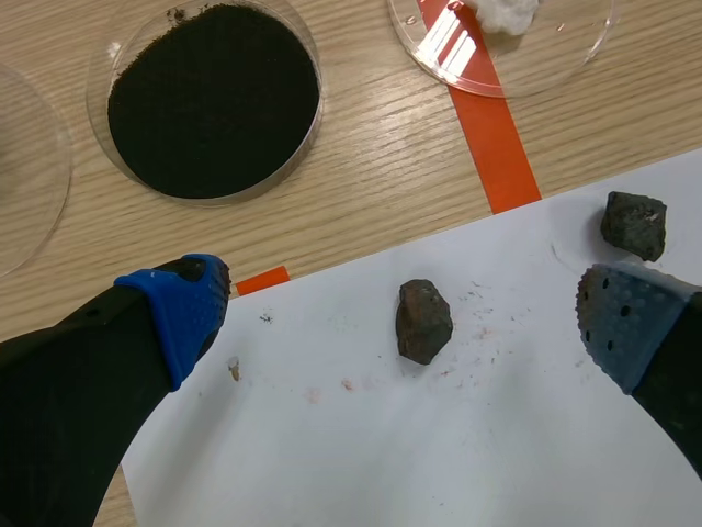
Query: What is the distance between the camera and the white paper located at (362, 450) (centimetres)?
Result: 15.7 centimetres
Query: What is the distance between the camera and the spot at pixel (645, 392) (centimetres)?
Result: 8.3 centimetres
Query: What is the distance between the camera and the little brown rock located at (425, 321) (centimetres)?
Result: 13.9 centimetres
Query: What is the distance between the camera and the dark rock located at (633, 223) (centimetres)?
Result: 14.6 centimetres
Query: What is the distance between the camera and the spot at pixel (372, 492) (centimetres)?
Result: 15.6 centimetres
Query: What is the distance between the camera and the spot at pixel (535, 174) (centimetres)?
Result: 16.5 centimetres
